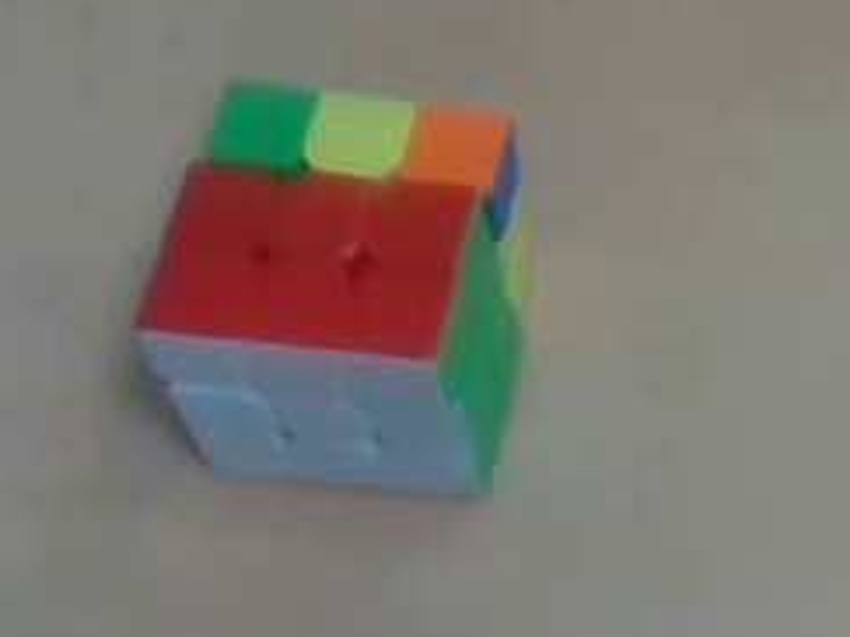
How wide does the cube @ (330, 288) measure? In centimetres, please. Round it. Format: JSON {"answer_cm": 7}
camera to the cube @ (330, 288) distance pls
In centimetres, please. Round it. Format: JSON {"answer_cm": 37}
